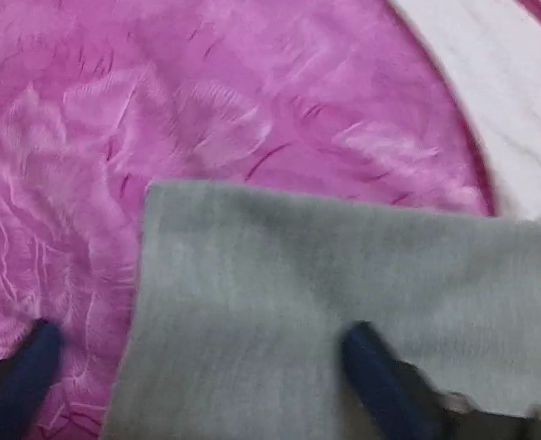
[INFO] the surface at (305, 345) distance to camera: 3.4 in
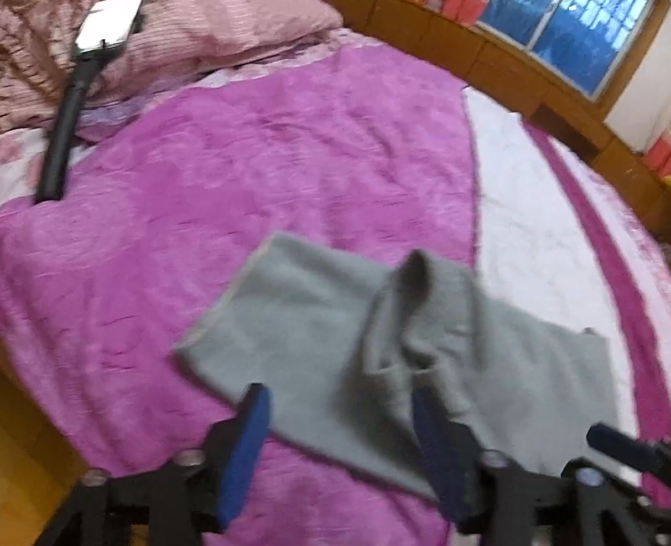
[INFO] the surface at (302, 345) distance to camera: 7.5 in
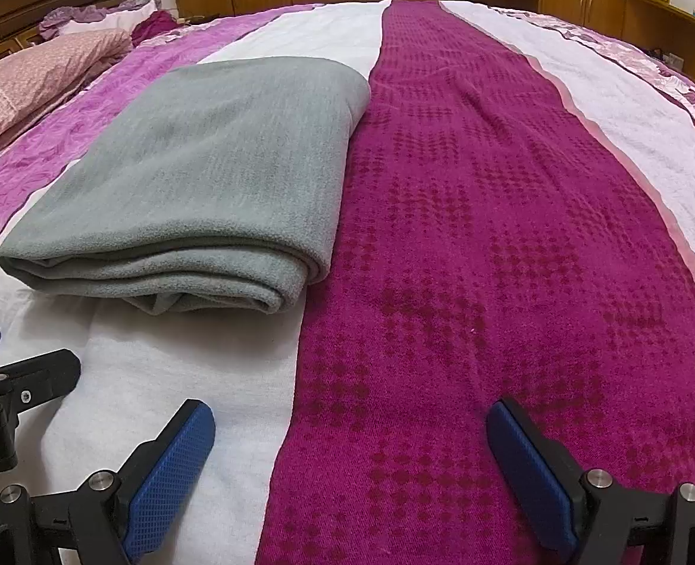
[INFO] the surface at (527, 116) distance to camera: 8.8 in
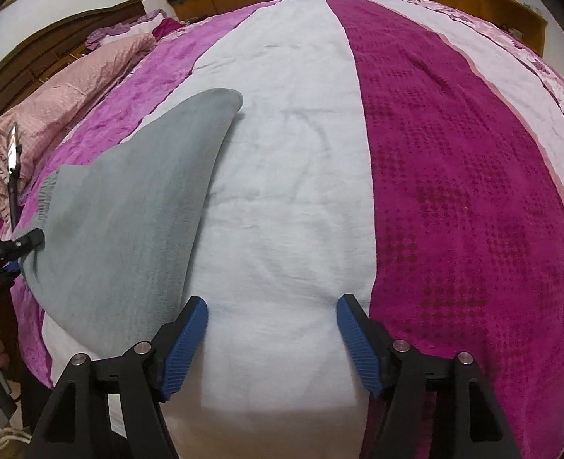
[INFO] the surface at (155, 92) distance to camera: 13.6 in
